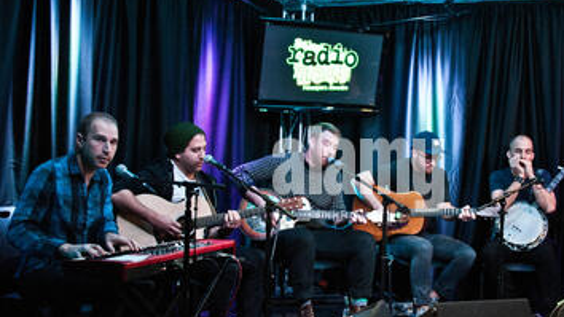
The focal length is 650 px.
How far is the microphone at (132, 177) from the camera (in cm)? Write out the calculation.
Opposite edges: (117, 164), (155, 194)
True size parallel to the image plane: about 22.0 cm
Size in the image = sqrt((155 - 117)^2 + (194 - 164)^2) = 48 px
Distance = focal length * true size / size in the image = 650 * 22.0 / 48 = 297.9 cm
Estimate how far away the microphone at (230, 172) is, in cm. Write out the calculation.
Opposite edges: (204, 156), (250, 189)
True size parallel to the image plane: about 28.9 cm
Size in the image = sqrt((250 - 204)^2 + (189 - 156)^2) = 57 px
Distance = focal length * true size / size in the image = 650 * 28.9 / 57 = 329.6 cm
